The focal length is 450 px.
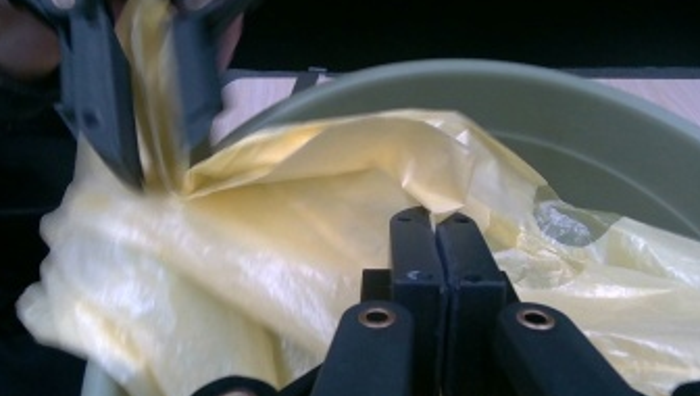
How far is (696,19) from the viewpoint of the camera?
107.6cm

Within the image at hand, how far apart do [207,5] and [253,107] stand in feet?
1.078

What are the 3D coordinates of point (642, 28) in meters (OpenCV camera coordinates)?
(0.736, -0.427, 1.091)

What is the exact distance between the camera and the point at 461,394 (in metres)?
0.078

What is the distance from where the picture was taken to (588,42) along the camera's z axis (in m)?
1.115

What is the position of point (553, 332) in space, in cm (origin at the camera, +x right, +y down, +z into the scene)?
(3.0, 2.0, 6.5)

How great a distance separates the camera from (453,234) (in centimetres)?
9.3

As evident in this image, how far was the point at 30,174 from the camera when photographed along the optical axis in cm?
39.2

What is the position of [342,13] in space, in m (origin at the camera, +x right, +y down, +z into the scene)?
(-0.014, -0.411, 1.024)

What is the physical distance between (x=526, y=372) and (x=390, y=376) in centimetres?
1.9

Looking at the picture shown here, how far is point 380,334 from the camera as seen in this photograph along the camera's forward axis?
0.068m

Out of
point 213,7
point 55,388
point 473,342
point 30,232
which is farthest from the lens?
point 30,232

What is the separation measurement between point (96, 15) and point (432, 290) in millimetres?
132

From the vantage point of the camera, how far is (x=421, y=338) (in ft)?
0.262

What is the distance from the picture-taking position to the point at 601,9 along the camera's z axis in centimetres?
104.3

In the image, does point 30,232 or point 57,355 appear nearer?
point 57,355

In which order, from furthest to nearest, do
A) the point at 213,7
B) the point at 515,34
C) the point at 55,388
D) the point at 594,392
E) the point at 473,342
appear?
the point at 515,34
the point at 55,388
the point at 213,7
the point at 473,342
the point at 594,392

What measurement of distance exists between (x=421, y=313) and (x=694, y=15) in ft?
4.540

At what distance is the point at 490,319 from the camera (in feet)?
0.253

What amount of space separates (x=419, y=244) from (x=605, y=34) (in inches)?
49.66

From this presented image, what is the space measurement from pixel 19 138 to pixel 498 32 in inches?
39.06

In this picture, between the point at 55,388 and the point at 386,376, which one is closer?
the point at 386,376

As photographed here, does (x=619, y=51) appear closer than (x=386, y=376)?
No
